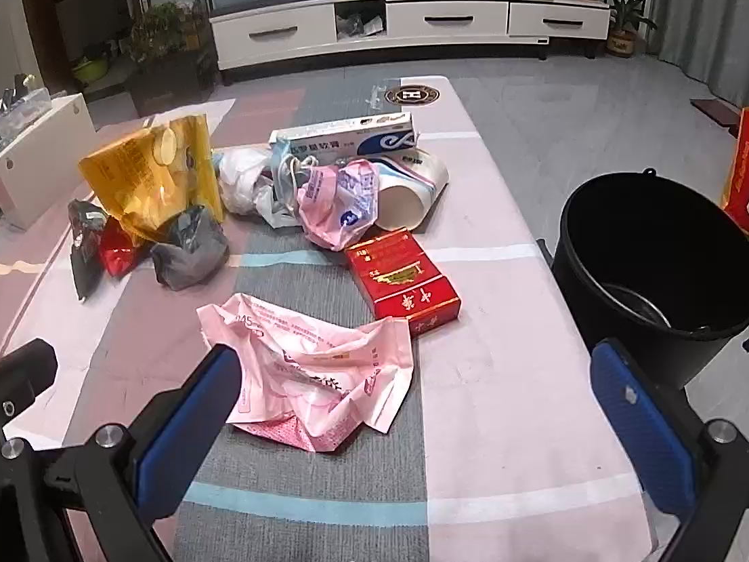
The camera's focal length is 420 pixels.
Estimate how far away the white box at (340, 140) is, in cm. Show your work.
Actual size: about 11.3 cm
Opposite edges: (291, 148), (413, 129)
Size in the image = sqrt((413 - 291)^2 + (148 - 129)^2) = 123 px
Distance = focal length * actual size / size in the image = 420 * 11.3 / 123 = 38.6 cm
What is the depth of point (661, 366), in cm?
30.0
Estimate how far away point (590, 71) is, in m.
1.943
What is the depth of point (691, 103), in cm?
171.3
